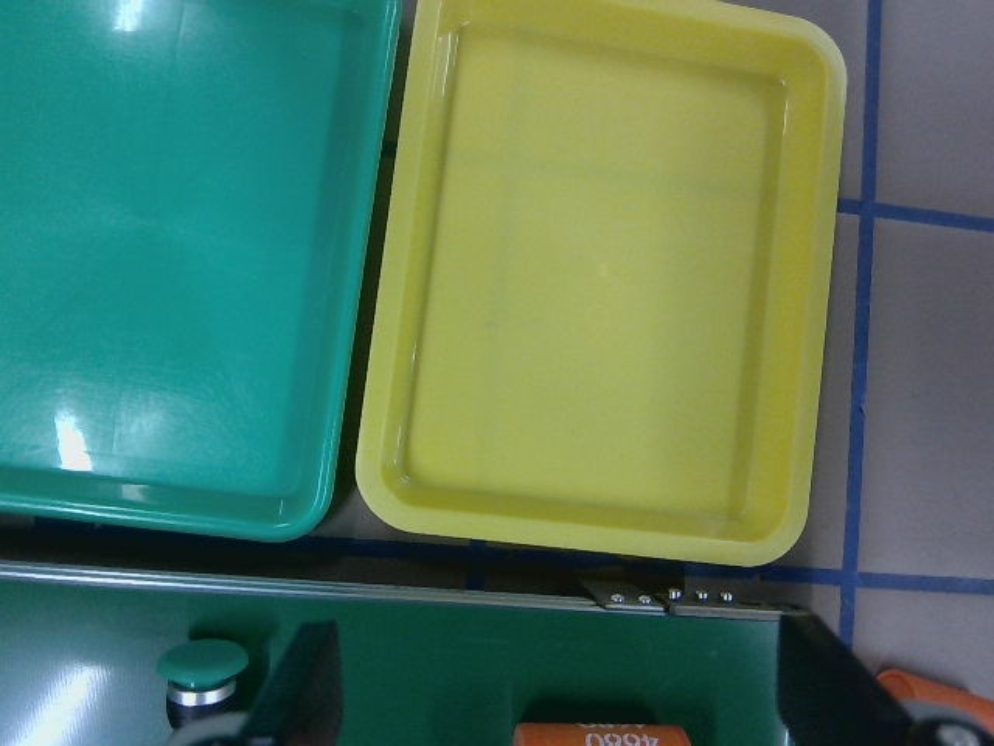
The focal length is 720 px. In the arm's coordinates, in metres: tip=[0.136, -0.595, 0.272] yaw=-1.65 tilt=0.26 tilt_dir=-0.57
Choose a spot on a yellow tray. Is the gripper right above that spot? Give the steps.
Yellow tray: pixel (595, 364)
Spot straight below the gripper: (471, 529)
Error right in the picture: about 0.079 m
Error up in the picture: about 0.094 m
Picture right, in the arm's axes = (cos(yaw), sin(yaw)) = (cos(-1.65), sin(-1.65)) = (-0.079, -0.997)
Picture up, in the arm's axes = (-sin(yaw), cos(yaw)) = (0.997, -0.079)
Move = error right * picture right + error up * picture up = 0.079 * (-0.079, -0.997) + 0.094 * (0.997, -0.079) = (0.087, -0.086) m
Target = tip + move = (0.136, -0.595) + (0.087, -0.086) = (0.223, -0.681) m
Distance to move = sqrt(0.087^2 + (-0.086)^2) = 0.122 m
Lined up (within 0.02 m)? 0.122 >= 0.02, so no
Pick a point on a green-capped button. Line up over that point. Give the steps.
Green-capped button: pixel (202, 664)
Spot straight below the gripper: (471, 529)
Error right in the picture: about -0.131 m
Error up in the picture: about -0.056 m
Picture right, in the arm's axes = (cos(yaw), sin(yaw)) = (cos(-1.65), sin(-1.65)) = (-0.079, -0.997)
Picture up, in the arm's axes = (-sin(yaw), cos(yaw)) = (0.997, -0.079)
Move = error right * picture right + error up * picture up = -0.131 * (-0.079, -0.997) + (-0.056) * (0.997, -0.079) = (-0.045, 0.135) m
Target = tip + move = (0.136, -0.595) + (-0.045, 0.135) = (0.091, -0.460) m
Distance to move = sqrt((-0.045)^2 + 0.135^2) = 0.142 m
Lined up before the move (within 0.02 m)? 0.142 >= 0.02, so no
